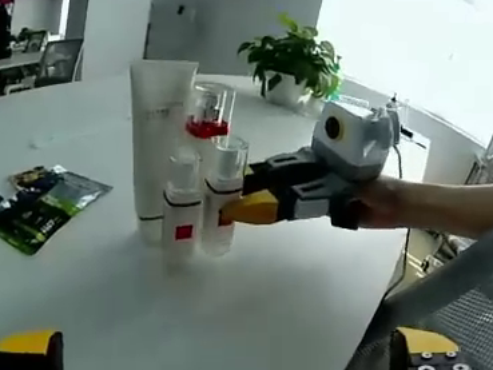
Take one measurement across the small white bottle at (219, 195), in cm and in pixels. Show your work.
Actual span ≈ 2.8 cm
Edge pixels: (205, 193), (237, 198)
Span in the image = √((237 - 205)² + (198 - 193)²) = 32 px
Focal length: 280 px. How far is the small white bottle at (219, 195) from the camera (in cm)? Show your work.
Depth = focal length · actual span / span in the image = 280 · 2.8 / 32 = 24.5 cm
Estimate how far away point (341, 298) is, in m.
0.28
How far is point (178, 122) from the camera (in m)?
0.24
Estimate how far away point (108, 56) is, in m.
2.44
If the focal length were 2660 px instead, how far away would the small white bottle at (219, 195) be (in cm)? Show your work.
Depth = focal length · actual span / span in the image = 2660 · 2.8 / 32 = 232.7 cm
